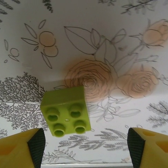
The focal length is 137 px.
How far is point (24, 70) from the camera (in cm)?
9.9
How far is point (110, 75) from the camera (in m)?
0.104
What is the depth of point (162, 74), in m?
0.106
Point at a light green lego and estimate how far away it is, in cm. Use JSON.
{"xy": [66, 110], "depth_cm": 9.5}
